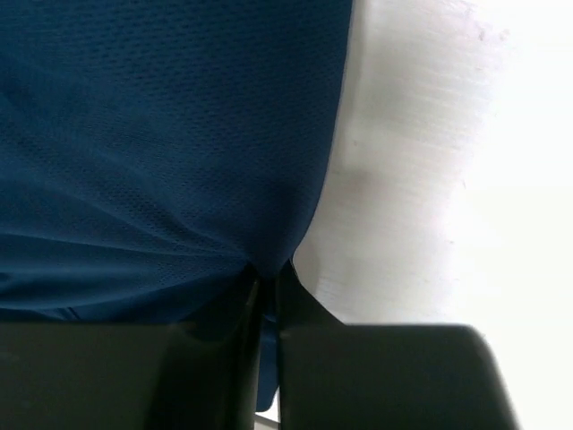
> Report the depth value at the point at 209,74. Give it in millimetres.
Roughly 92 millimeters.
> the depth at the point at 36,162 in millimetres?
Looks like 120 millimeters.
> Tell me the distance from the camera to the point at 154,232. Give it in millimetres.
That's 125 millimeters.
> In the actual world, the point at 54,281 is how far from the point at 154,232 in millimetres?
Looks like 75 millimeters.
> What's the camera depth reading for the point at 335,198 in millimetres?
Around 128 millimeters.
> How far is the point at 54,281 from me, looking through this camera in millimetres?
The depth is 161 millimeters.
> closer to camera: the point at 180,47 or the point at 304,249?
The point at 180,47.
